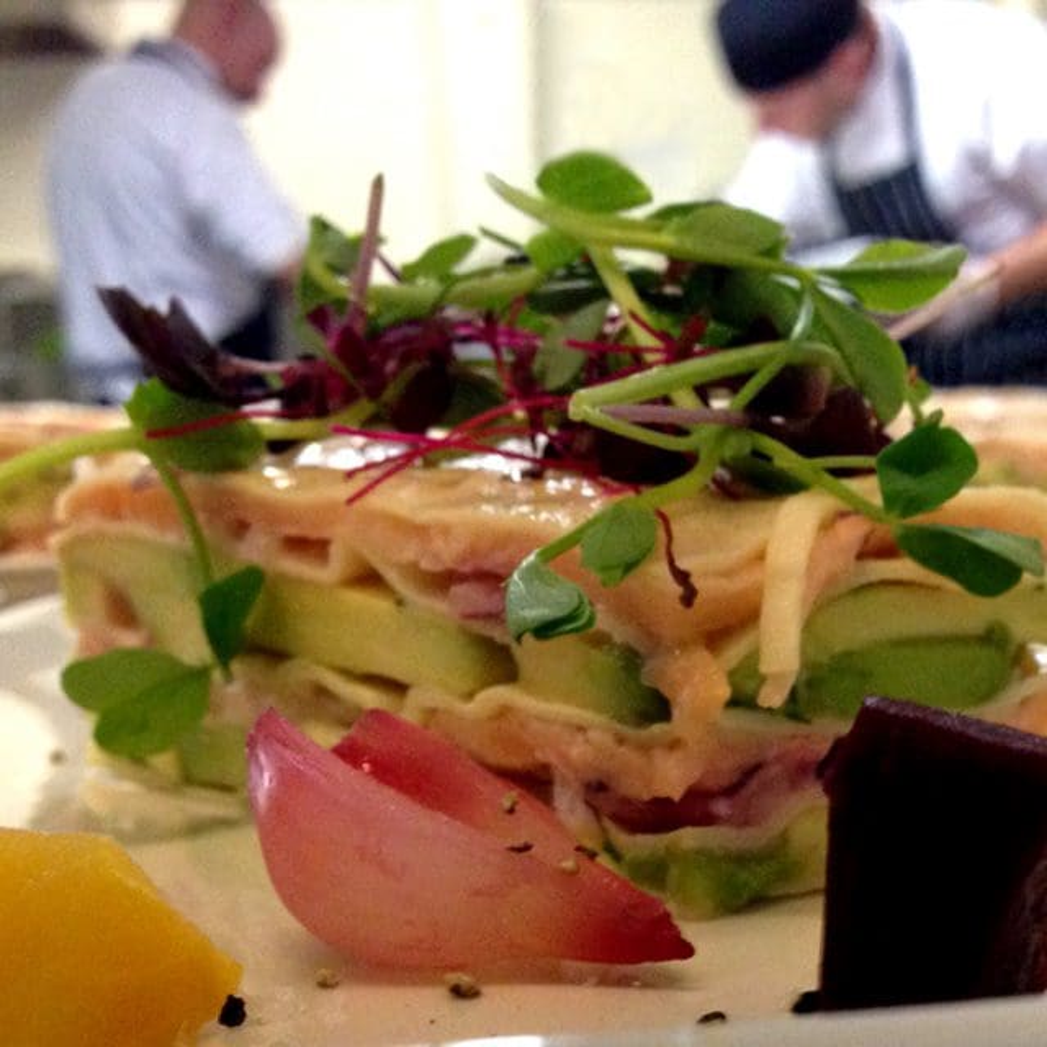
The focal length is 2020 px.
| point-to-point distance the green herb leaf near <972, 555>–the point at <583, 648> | 3.6 cm |
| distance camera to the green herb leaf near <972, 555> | 18.1 cm |
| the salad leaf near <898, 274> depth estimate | 20.7 cm |
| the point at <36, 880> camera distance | 15.5 cm |
